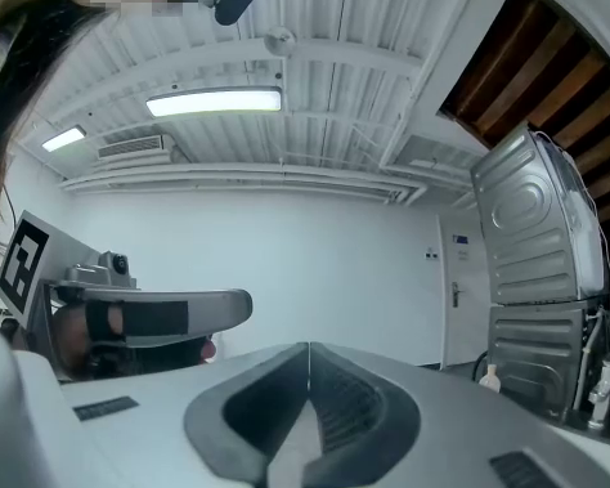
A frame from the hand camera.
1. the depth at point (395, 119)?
Maybe 5.2 feet.
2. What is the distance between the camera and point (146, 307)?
About 0.3 feet.
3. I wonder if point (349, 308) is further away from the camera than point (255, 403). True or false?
True.
